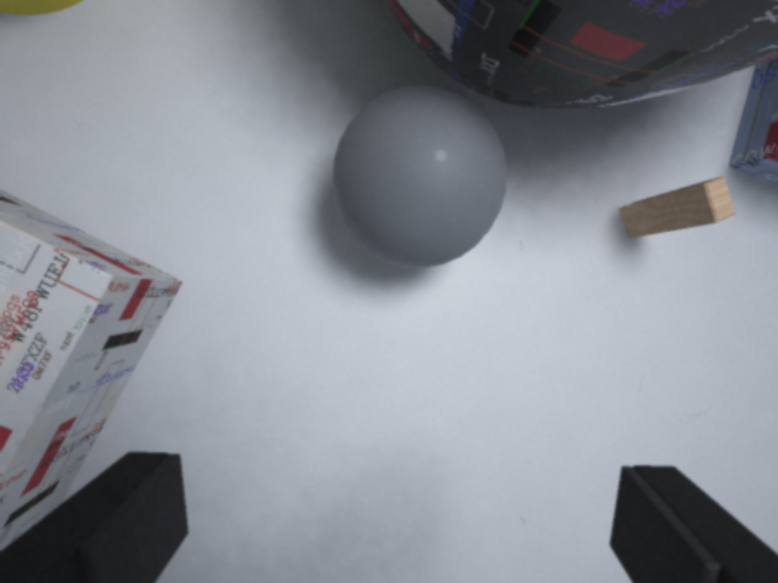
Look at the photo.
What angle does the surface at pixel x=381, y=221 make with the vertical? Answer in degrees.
39 deg.

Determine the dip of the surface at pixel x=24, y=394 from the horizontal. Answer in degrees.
0 deg.

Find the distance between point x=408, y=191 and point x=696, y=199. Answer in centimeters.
12.3 cm.

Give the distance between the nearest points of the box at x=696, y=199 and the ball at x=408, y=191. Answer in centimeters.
7.7 cm.

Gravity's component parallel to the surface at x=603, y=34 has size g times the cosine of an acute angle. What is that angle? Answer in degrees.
4 deg.

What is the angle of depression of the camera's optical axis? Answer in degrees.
82 deg.

